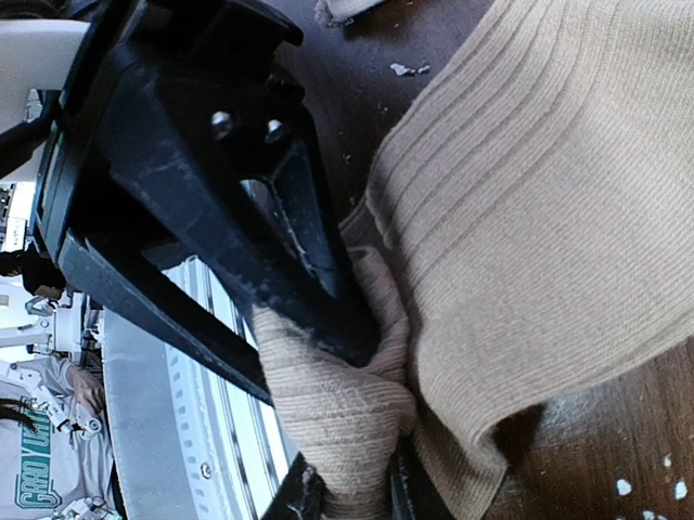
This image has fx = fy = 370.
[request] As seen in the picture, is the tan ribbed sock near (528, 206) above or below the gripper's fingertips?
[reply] above
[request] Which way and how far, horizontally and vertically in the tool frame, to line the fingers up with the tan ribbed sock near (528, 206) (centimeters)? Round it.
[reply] right 4 centimeters, up 7 centimeters
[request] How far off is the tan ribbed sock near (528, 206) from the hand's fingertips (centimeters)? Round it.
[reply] about 8 centimeters
